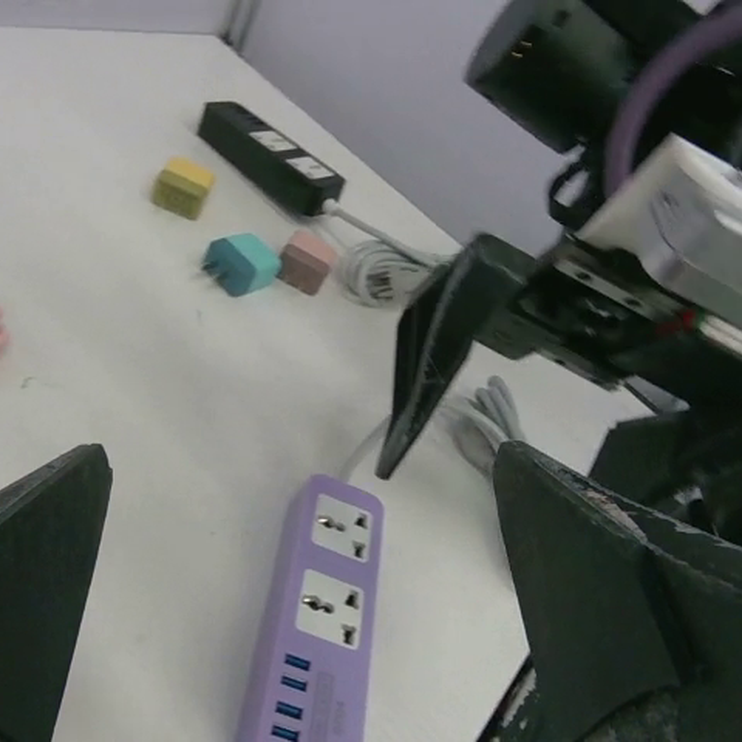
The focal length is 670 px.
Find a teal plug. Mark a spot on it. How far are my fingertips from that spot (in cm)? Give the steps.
Where the fingertips would meet: pixel (301, 457), depth ~ 14.9 cm
Teal plug: pixel (243, 263), depth ~ 49.6 cm
Forward = object depth - fingertip depth = 49.6 - 14.9 = 34.7 cm
Right of the fingertips ~ -4.8 cm
Down from the fingertips ~ -10.0 cm
Distance = sqrt(forward**2 + right**2 + down**2) = sqrt(34.7**2 + (-4.8)**2 + (-10.0)**2) = 36.4 cm
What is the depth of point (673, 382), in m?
0.257
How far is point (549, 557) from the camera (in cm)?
11.6
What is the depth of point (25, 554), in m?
0.104
